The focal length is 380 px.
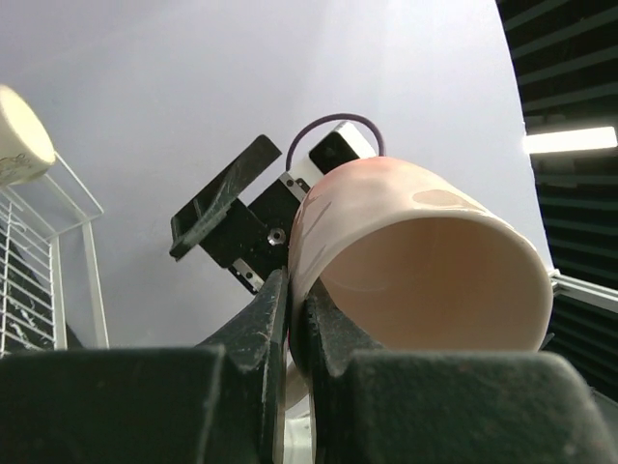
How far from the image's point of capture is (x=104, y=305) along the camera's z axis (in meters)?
0.673

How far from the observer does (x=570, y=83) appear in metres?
2.031

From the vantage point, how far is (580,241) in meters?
2.461

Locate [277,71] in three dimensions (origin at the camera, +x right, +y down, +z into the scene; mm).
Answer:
(-43, -290, 671)

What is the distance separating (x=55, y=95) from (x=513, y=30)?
2.435m

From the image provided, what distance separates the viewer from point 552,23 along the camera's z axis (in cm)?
194.1

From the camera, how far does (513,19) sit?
2116 mm

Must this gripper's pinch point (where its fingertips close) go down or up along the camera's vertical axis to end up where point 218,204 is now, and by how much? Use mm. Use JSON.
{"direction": "up", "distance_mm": 40}

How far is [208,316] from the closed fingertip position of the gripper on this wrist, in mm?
608

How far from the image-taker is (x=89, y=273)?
64.9cm

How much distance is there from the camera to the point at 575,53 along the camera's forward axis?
6.322ft

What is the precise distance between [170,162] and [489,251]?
61.1cm

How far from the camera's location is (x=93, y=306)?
0.659m

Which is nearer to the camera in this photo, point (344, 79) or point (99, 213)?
point (99, 213)

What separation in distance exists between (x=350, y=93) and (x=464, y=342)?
2.063 feet

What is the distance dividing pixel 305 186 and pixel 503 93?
660mm

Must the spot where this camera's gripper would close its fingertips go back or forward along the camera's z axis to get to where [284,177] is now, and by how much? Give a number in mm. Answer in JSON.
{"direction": "forward", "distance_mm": 175}

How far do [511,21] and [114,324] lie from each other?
2522 millimetres

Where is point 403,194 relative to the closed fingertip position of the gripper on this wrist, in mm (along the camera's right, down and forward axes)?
(35, -32, -24)

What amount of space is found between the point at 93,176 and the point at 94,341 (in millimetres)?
295

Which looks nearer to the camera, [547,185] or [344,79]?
[344,79]

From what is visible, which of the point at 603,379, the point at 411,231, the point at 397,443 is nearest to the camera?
the point at 397,443

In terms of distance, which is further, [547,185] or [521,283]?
[547,185]

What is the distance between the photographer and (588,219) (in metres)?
2.357

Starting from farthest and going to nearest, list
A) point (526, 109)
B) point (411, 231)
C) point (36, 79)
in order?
point (526, 109)
point (36, 79)
point (411, 231)

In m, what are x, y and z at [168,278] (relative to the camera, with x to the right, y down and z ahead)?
(-0.243, 0.081, 0.689)

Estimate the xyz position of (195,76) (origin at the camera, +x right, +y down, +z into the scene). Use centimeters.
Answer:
(-18.3, -27.1, 64.9)
